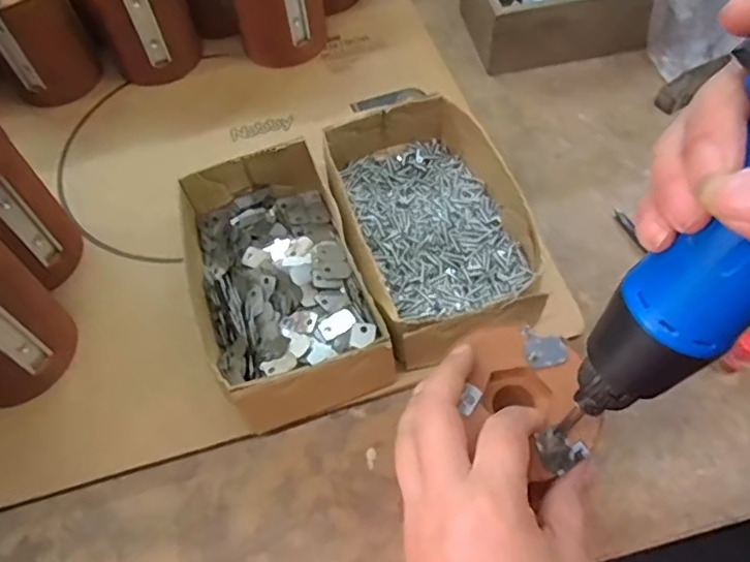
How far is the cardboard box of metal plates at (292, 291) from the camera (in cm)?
41.0
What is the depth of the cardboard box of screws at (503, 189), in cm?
42.7
